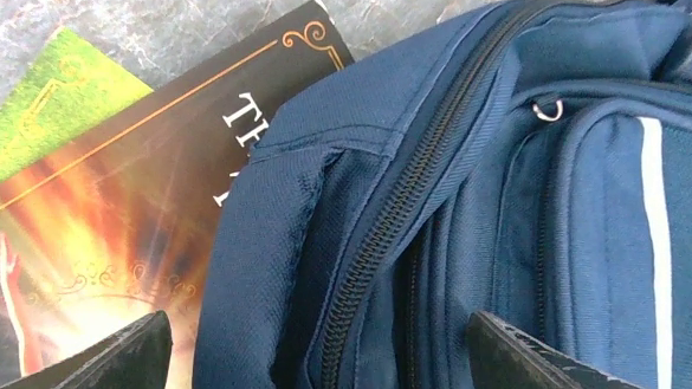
the bag @ (544, 170) lateral position vs fingertips = 7.2 centimetres right.
jaw tips to the bag @ (544, 170) forward along the gripper's axis = 4.5 centimetres.
